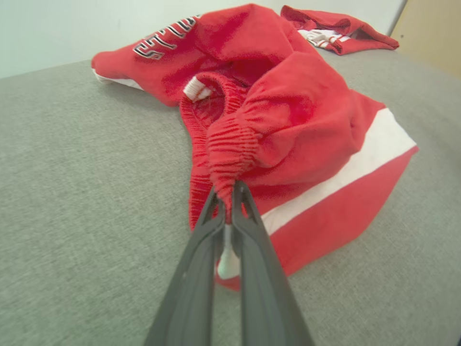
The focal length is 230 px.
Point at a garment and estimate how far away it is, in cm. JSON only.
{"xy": [292, 135], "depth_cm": 10.8}
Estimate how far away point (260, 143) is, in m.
0.106
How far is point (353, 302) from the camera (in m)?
0.135
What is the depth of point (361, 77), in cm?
33.6
